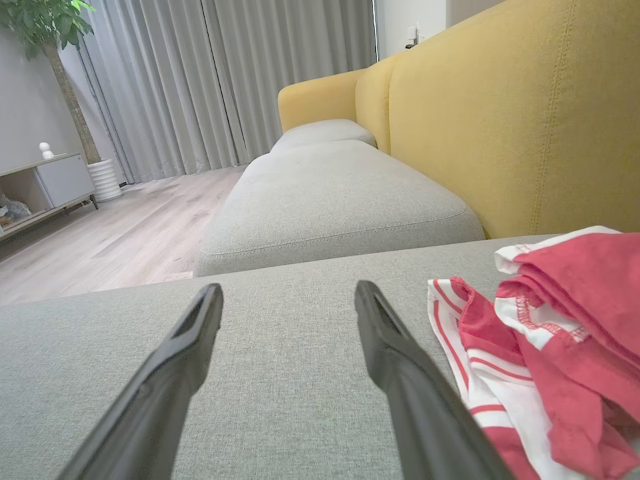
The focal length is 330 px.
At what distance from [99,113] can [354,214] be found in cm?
391.6

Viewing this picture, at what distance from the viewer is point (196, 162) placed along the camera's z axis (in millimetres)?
3647

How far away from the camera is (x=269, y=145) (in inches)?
141.90

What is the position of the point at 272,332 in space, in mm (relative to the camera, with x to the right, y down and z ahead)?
(-42, 81, 279)

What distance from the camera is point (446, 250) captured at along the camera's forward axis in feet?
1.389

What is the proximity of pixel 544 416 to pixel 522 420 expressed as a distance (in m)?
0.012

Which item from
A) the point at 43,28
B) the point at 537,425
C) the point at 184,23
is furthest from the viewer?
the point at 184,23

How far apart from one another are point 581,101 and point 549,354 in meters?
0.449

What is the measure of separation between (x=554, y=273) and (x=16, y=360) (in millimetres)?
455

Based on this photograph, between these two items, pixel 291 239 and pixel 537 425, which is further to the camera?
pixel 291 239

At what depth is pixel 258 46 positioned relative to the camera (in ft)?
10.752

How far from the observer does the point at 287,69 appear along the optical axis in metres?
3.358

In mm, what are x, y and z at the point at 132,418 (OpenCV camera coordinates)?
(-37, 35, 58)

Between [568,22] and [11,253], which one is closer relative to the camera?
[568,22]

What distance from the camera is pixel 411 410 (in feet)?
0.222

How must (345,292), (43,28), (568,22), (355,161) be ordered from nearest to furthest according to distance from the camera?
(345,292)
(568,22)
(355,161)
(43,28)

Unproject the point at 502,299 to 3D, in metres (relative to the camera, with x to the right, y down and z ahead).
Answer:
(0.110, 0.036, 0.209)

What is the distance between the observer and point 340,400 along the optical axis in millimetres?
208

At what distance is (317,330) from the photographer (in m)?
0.275

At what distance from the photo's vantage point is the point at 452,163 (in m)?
0.811

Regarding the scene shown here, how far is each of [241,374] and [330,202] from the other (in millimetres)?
487

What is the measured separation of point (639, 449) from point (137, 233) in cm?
216.9

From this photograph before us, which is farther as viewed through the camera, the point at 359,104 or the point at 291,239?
the point at 359,104
